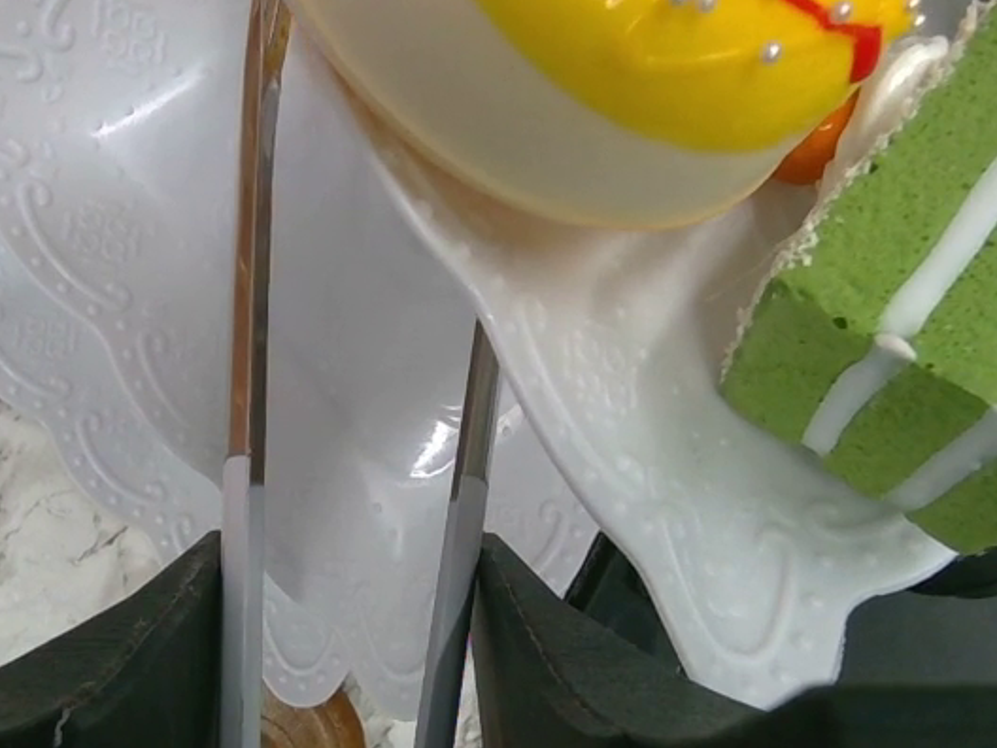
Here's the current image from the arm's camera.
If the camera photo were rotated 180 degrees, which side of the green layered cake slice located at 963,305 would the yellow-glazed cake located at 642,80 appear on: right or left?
right
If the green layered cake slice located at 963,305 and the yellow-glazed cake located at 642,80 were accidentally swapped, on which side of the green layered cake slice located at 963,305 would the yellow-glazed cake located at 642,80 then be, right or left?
right
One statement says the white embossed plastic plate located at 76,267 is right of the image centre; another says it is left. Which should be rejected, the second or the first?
the first
